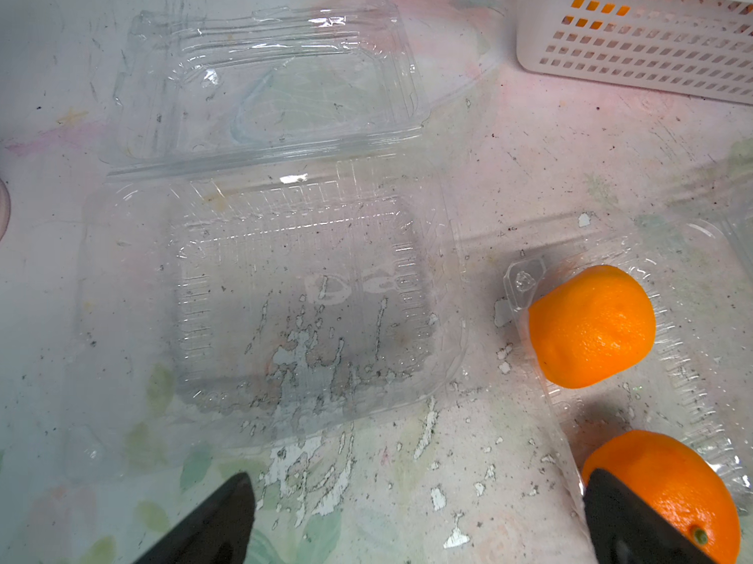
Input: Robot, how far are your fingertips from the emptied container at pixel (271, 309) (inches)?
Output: roughly 7.1 inches
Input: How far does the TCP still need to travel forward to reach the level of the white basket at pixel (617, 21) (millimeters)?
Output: The white basket at pixel (617, 21): 232 millimeters.
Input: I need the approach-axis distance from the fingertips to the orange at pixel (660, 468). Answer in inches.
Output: Around 2.3 inches to go.
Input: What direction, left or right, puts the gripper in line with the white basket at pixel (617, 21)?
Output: Pretty sure it's right.
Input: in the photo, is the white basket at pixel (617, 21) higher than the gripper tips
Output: Yes.
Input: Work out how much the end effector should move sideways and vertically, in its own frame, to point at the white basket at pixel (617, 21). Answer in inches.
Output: The in-plane displacement from the gripper axis to the white basket at pixel (617, 21) amounts to 5.6 inches right and 5.3 inches up.
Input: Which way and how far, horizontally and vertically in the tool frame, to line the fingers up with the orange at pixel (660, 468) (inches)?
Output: The alignment correction needed for the orange at pixel (660, 468) in the tool frame is 5.1 inches right and 3.1 inches down.
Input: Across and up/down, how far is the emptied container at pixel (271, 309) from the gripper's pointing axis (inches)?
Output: It's 4.1 inches left and 1.4 inches down in the gripper's frame.
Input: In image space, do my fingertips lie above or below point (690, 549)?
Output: The fingertips appear above point (690, 549) in the image.
